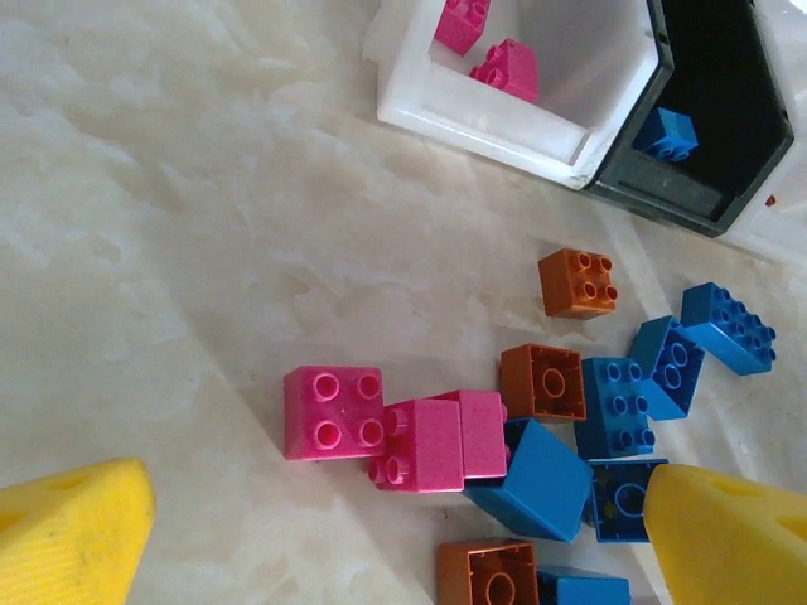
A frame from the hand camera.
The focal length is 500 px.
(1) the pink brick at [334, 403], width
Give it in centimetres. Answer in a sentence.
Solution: The breadth of the pink brick at [334, 403] is about 3.4 centimetres.
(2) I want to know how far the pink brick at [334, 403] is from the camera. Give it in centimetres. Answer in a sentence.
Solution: The pink brick at [334, 403] sits 17.2 centimetres from the camera.
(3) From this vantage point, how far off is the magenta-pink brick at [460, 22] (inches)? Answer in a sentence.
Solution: From where the picture was taken, the magenta-pink brick at [460, 22] is about 10.5 inches away.
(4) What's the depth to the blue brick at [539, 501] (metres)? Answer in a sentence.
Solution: The distance from the camera to the blue brick at [539, 501] is 0.187 metres.
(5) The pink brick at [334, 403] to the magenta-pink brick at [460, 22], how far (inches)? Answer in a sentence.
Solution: Measured point to point, the pink brick at [334, 403] and the magenta-pink brick at [460, 22] are 8.6 inches apart.
